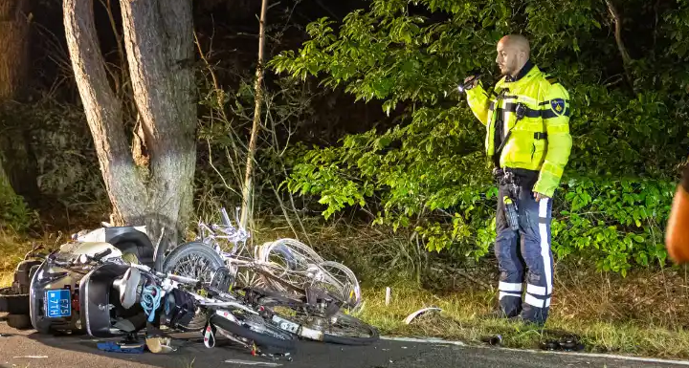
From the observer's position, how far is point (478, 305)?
31.0 feet

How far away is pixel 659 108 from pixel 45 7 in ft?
35.6

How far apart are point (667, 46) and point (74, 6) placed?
5690 mm

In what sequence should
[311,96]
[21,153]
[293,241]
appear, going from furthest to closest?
[21,153], [311,96], [293,241]

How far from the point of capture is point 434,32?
9489 millimetres

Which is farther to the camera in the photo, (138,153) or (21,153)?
(21,153)

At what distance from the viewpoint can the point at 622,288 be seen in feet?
32.8

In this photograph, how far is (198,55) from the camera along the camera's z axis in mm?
13100

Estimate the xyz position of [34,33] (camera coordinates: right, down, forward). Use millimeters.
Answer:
(-5030, -2441, 16561)

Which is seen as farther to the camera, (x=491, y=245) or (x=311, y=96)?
(x=311, y=96)

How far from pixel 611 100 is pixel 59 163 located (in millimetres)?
7927

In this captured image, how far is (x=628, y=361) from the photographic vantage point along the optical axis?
621 centimetres

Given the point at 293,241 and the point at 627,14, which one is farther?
the point at 627,14

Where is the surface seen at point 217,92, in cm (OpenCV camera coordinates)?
(-132, -96, 1069)

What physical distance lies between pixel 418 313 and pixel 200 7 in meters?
8.95

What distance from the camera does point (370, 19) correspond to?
962 cm

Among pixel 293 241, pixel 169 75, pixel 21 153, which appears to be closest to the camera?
pixel 293 241

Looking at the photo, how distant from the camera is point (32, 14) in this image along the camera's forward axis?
1482 cm

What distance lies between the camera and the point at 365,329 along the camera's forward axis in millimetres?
7059

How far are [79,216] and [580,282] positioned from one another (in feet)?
22.4

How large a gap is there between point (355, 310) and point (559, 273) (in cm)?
314

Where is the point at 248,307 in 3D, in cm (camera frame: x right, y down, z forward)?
(-61, 78, 651)

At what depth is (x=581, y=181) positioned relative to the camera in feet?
30.8
